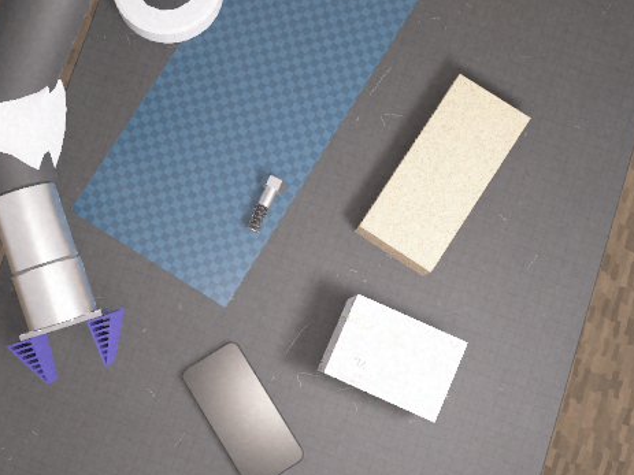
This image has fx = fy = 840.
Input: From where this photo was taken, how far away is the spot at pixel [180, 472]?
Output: 35.1 inches
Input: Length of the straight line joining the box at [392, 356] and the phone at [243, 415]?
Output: 7.2 inches
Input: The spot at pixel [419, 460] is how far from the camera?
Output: 35.9 inches
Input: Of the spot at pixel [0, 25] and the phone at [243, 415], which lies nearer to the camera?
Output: The spot at pixel [0, 25]
